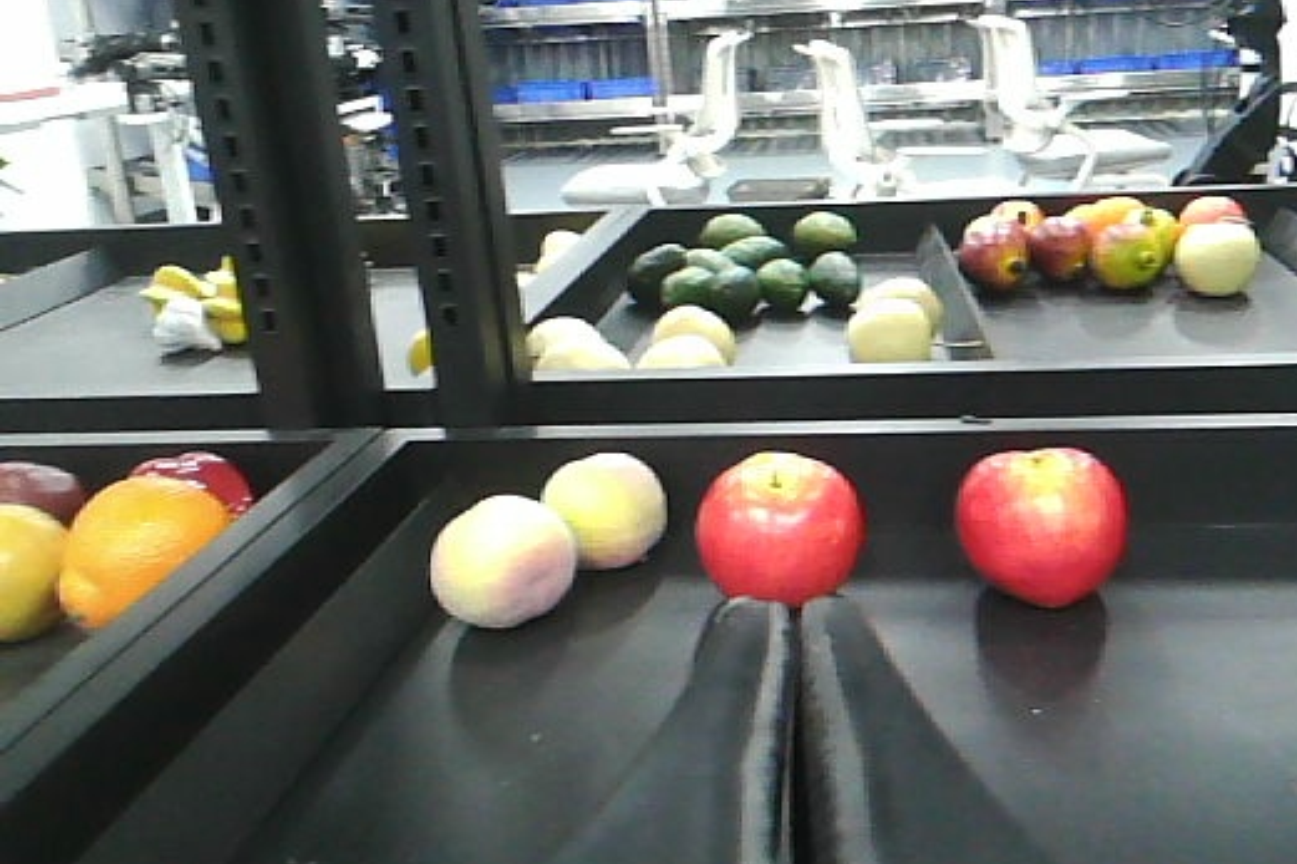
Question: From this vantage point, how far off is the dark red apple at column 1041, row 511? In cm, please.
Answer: Approximately 69.3 centimetres

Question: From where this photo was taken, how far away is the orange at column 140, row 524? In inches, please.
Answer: Approximately 28.7 inches

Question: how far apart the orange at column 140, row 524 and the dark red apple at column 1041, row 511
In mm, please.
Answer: Approximately 522 millimetres

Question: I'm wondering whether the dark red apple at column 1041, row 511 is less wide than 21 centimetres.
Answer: Yes

